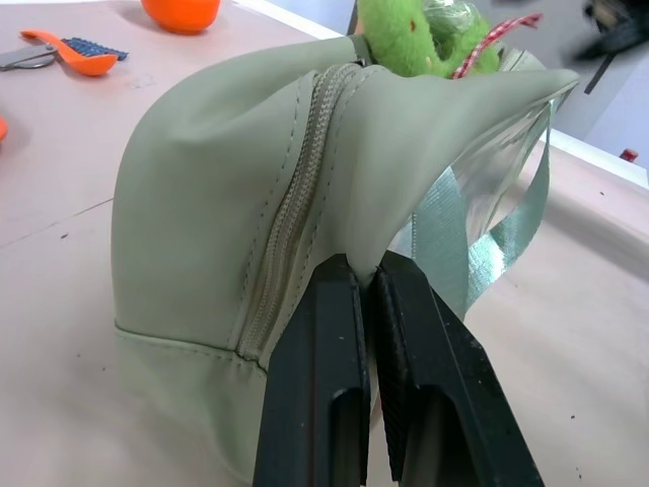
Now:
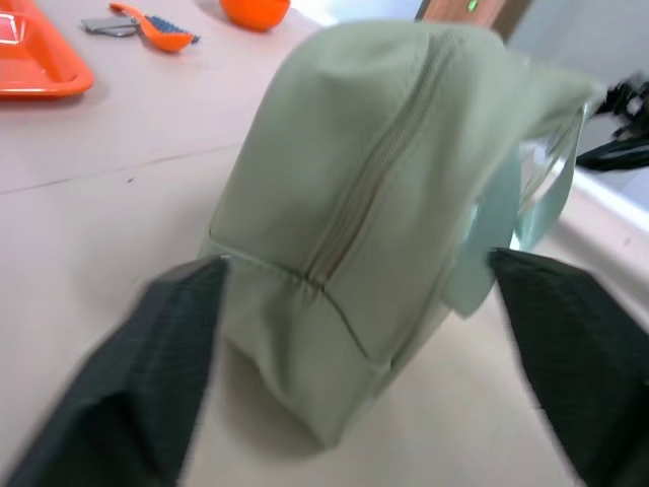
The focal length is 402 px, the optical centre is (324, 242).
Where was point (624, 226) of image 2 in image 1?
[599, 178]
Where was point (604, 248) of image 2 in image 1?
[583, 205]
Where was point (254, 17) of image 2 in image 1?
[184, 20]
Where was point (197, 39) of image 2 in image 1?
[124, 56]
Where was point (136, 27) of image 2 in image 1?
[54, 55]
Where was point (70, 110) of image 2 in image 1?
out of view
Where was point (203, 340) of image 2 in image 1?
on the gripper
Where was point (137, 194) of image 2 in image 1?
[73, 251]
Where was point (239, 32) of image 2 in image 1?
[172, 38]
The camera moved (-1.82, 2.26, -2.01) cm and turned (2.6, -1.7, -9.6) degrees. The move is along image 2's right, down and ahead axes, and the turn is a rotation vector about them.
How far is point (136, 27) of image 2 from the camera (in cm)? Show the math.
Same point in image 1: (54, 55)
Lens distortion: small
Corrected for the turn = (54, 55) rotated by (-2.6, 1.7, 9.6) degrees = (108, 40)
Disparity in x = 108 − 136 = -28 px
Pixels from centre = 108 − 324 = -216 px
Depth = (focal length × move right − pixels from centre × move ahead) ÷ disparity = (402 × (-1.82) − (-216) × (-2.01)) ÷ (-28) = (-731.64 − 434.16) ÷ (-28) = -1165.8 ÷ (-28) = 41.6 cm
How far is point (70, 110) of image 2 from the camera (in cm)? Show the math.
Same point in image 1: out of view, so can't triangulate
Depth ≈ 28.9 cm
